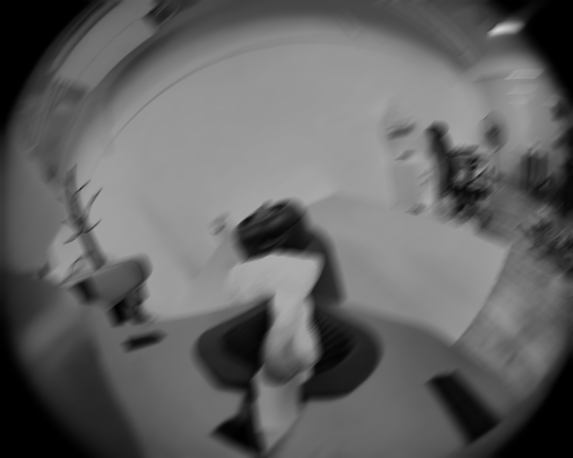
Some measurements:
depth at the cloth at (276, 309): 0.095 m
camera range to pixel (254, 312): 0.082 m
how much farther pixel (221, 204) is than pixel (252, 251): 0.845 m
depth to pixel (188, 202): 0.945 m
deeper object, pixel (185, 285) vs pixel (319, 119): pixel (185, 285)
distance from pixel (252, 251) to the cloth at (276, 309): 0.068 m
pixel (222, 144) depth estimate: 0.853 m
